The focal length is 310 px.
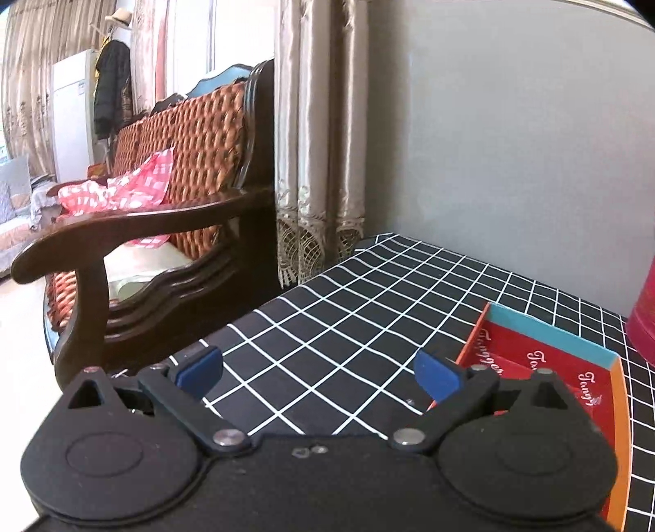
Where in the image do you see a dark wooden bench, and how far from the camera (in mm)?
(135, 229), 467 mm

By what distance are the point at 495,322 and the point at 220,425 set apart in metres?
0.29

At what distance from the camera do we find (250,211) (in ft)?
2.15

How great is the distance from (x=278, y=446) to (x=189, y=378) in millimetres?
54

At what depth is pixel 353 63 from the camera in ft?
1.52

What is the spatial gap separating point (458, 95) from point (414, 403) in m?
0.52

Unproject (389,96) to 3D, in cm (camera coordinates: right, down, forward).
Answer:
(14.1, -37.1, 53.4)

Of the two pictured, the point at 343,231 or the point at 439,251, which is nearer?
the point at 439,251

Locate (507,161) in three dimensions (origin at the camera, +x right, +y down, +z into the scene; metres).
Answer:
(0.325, -0.202, 0.430)

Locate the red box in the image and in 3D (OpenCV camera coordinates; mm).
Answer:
(545, 360), at (233, 87, 246)

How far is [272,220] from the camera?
28.45 inches

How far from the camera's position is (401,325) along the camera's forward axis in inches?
13.46

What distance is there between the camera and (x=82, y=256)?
405 millimetres

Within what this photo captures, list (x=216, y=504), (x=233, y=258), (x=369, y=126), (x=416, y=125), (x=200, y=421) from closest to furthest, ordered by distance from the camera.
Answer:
(x=216, y=504) < (x=200, y=421) < (x=416, y=125) < (x=369, y=126) < (x=233, y=258)

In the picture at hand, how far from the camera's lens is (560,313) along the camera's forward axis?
0.35m

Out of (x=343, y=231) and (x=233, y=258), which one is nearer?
(x=343, y=231)

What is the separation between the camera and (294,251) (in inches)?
24.91

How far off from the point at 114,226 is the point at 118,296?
7.75 inches

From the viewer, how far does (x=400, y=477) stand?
0.05 metres
